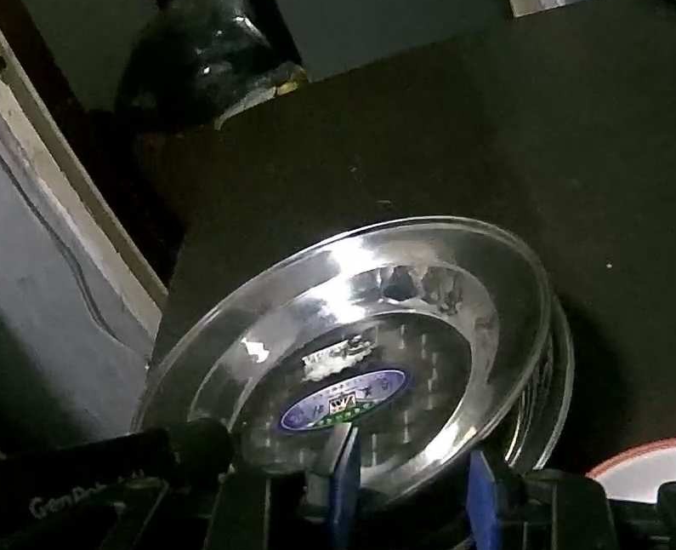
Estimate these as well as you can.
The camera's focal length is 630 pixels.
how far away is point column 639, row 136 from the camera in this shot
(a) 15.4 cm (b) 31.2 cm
(b) 31.2 cm

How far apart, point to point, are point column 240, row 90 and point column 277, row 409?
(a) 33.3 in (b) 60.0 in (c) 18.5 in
(b) 60.0 in

